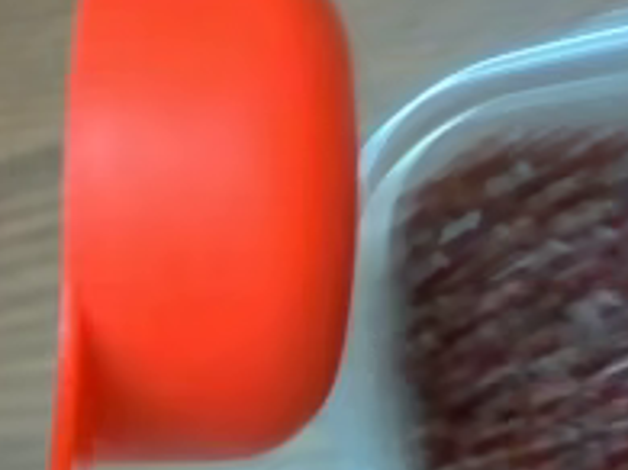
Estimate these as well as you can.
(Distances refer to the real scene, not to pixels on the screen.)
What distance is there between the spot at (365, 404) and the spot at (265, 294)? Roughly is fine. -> 5 in.
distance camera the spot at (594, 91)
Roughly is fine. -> 9 in.
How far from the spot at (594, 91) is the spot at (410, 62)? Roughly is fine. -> 3 in.
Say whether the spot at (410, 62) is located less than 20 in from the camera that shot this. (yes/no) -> Yes.
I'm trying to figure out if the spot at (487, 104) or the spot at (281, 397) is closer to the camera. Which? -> The spot at (281, 397).
